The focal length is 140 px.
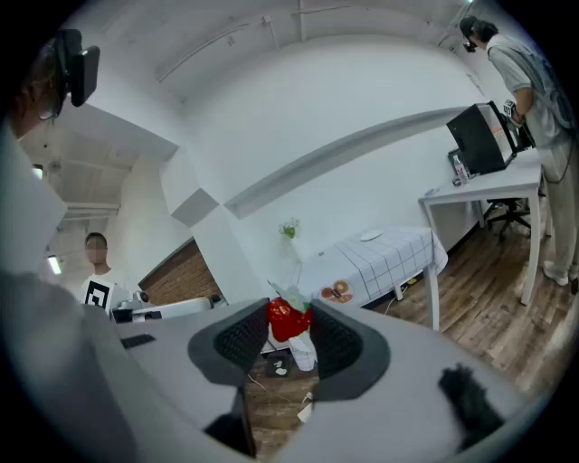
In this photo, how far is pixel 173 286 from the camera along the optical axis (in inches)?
50.52

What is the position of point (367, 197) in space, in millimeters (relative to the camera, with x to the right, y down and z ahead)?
(618, -255, 995)

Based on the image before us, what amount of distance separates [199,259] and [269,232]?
0.785m

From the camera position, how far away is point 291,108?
864mm

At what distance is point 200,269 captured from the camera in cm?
120.6

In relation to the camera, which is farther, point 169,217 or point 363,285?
point 169,217

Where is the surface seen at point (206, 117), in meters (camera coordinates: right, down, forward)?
(-0.786, -1.055, 0.943)

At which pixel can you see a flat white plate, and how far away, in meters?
(371, 236), 0.769 meters

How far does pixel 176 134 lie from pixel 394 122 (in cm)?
190.3

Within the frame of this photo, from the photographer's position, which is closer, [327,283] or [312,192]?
[327,283]

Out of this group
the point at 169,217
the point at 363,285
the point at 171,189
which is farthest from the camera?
the point at 169,217

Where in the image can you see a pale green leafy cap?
(294, 299)

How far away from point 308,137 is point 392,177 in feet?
2.516

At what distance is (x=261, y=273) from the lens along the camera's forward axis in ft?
3.398

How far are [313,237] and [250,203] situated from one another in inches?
23.31

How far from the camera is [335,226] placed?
104.5 centimetres

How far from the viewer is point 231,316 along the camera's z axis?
0.235ft

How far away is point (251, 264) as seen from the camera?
970 mm

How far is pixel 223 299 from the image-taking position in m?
1.097
